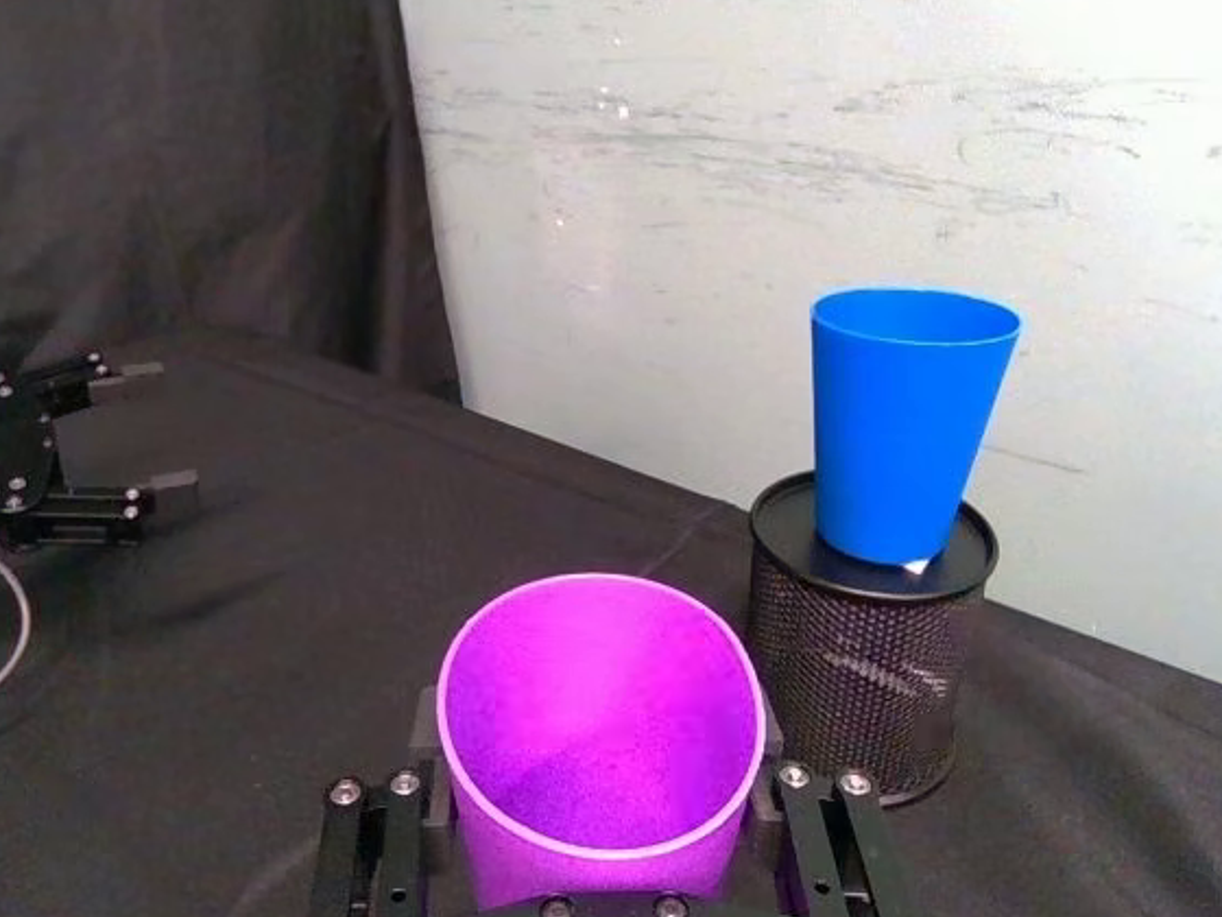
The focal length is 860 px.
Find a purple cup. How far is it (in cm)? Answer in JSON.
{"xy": [601, 701], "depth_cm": 17.1}
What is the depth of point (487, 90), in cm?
90.9
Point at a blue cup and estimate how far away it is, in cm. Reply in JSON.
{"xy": [911, 363], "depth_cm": 25.3}
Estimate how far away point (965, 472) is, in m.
0.277
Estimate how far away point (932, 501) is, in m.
0.277
